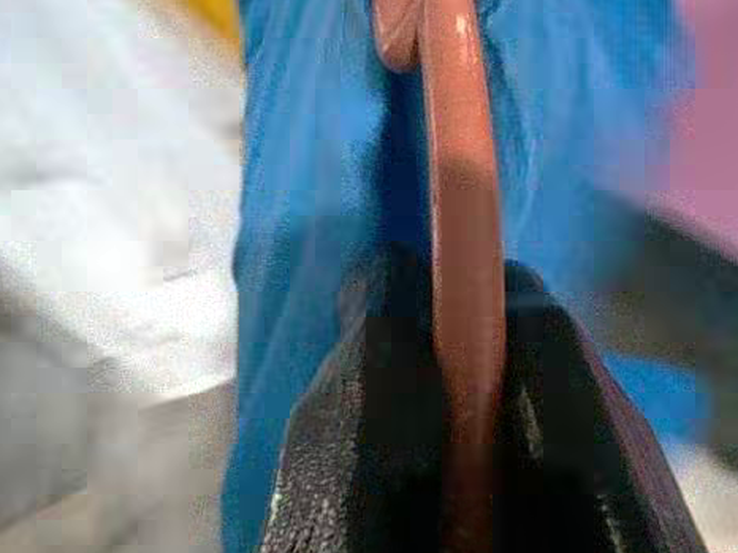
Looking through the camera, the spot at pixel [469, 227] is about 0.069 metres away.
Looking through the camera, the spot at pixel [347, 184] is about 0.104 metres away.
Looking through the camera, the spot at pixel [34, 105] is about 0.573 metres away.
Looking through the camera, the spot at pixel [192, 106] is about 0.596 metres away.
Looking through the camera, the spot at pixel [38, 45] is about 0.529 metres away.
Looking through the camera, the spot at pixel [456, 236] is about 0.069 metres away.
